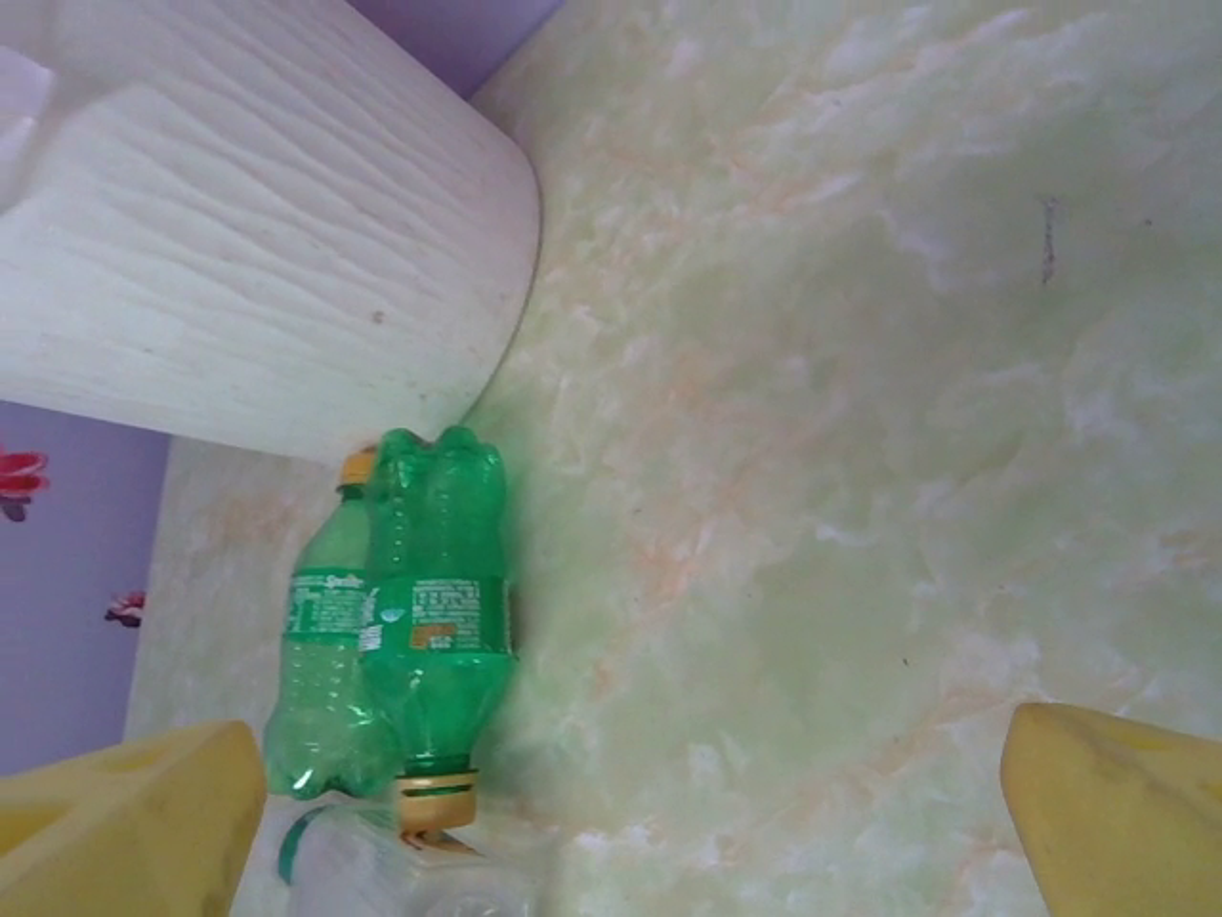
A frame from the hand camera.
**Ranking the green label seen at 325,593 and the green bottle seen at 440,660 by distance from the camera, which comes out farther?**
the green label

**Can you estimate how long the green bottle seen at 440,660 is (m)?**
0.155 m

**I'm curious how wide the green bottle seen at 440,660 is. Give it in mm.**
58 mm

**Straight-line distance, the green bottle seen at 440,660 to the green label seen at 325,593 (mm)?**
80 mm

